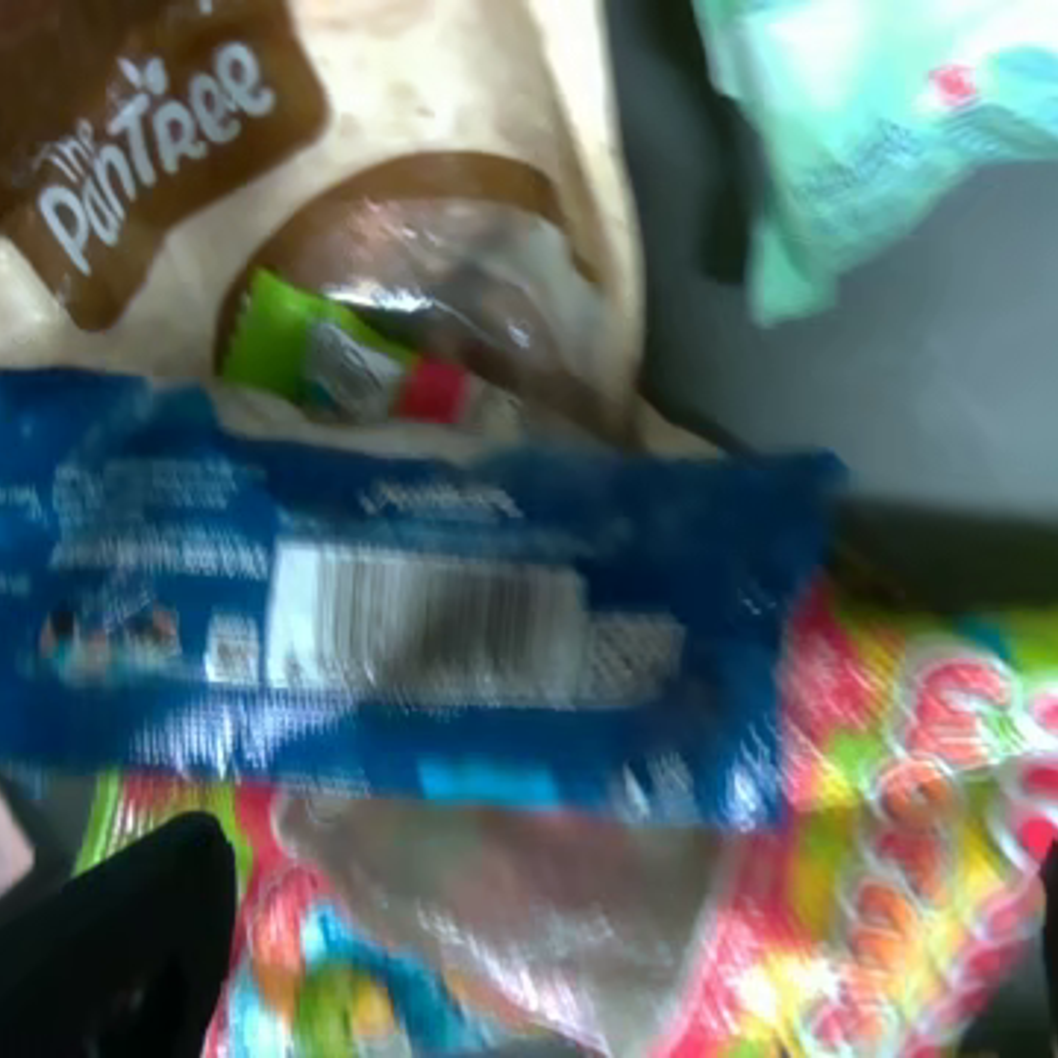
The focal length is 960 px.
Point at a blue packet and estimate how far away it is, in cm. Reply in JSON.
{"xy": [163, 589], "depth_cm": 12.5}
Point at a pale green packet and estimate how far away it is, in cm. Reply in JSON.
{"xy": [894, 89], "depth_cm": 13.5}
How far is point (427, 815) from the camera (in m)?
0.15
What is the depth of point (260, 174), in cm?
14.3
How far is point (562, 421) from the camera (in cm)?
14.9
